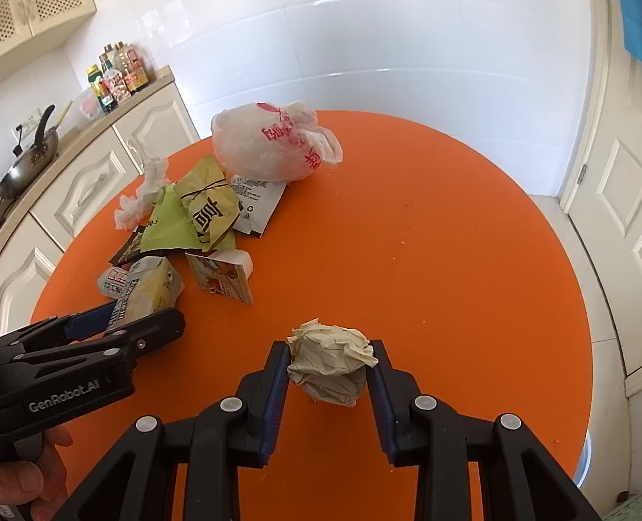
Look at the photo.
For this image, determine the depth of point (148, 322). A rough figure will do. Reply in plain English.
About 14 cm.
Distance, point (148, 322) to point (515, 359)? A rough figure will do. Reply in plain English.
Close to 20 cm.
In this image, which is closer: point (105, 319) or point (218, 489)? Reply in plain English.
The nearer one is point (218, 489).
